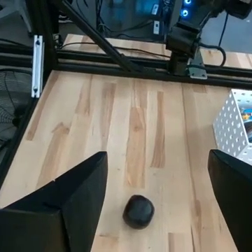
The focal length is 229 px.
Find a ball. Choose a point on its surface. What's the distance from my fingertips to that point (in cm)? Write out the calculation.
Where the fingertips would meet: pixel (163, 164), depth ≈ 10.9 cm
Ball: pixel (138, 211), depth ≈ 38.8 cm
Forward = object depth - fingertip depth = 38.8 - 10.9 = 27.9 cm
Right of the fingertips ≈ -1.5 cm
Down from the fingertips ≈ 12.7 cm
Total distance = √(forward² + right² + down²) = √(27.9² + (-1.5)² + 12.7²) = 30.7 cm
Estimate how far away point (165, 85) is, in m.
0.657
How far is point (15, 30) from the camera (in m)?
2.169
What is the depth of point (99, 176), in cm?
8.9
